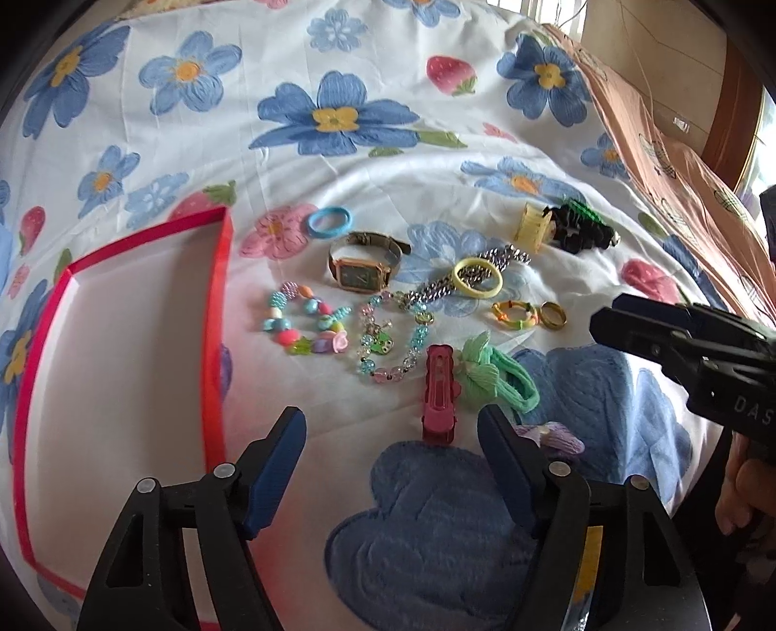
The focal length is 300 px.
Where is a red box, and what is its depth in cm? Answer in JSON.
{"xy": [216, 330], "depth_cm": 15.6}
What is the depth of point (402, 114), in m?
0.428
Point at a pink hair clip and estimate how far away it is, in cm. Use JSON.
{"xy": [438, 388], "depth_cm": 14.9}
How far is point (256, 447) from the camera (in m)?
0.084
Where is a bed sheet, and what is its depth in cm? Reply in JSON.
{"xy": [340, 160], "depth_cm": 32.7}
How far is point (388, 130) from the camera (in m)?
0.405
